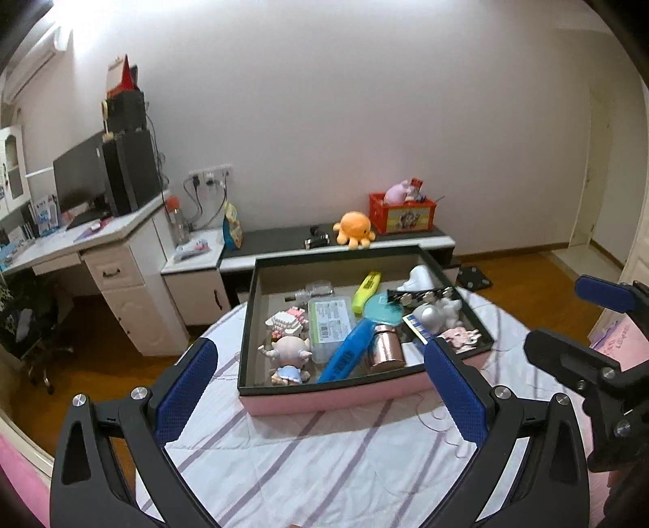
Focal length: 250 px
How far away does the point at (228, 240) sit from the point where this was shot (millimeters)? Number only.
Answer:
1174
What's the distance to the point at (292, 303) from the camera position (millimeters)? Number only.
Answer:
375
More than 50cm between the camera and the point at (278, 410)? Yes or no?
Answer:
No
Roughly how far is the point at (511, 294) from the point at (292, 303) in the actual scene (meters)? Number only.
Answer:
1.689
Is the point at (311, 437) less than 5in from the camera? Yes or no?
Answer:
No
